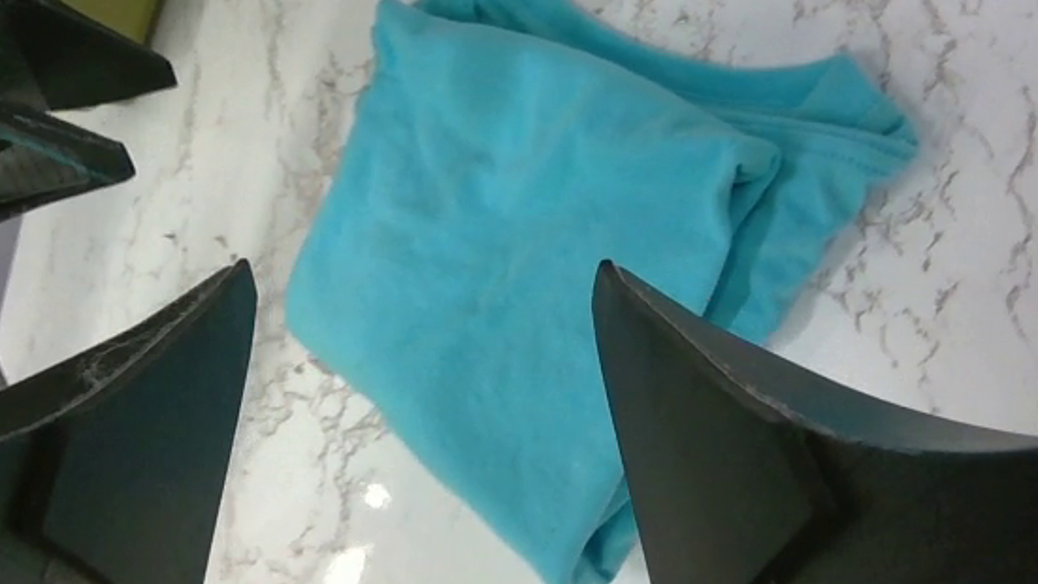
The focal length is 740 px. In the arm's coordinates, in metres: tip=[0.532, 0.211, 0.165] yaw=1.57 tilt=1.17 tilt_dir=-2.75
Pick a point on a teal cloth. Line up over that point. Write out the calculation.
Teal cloth: at (530, 144)
Going straight down, the gripper lands at: (712, 287)
Error right in the picture ≈ -0.055 m
Error up in the picture ≈ 0.055 m
Picture right, in the arm's axes = (cos(yaw), sin(yaw)) = (cos(1.57), sin(1.57)) = (0.001, 1.000)
Picture up, in the arm's axes = (-sin(yaw), cos(yaw)) = (-1.000, 0.001)
Move = error right × picture right + error up × picture up = -0.055 × (0.001, 1.000) + 0.055 × (-1.000, 0.001) = (-0.055, -0.055) m
Target = tip + move = (0.532, 0.211) + (-0.055, -0.055) = (0.477, 0.156) m
Length of the move = √((-0.055)² + (-0.055)²) = 0.078 m
Lined up already (within 0.02 m)? 0.078 ≥ 0.02, so no
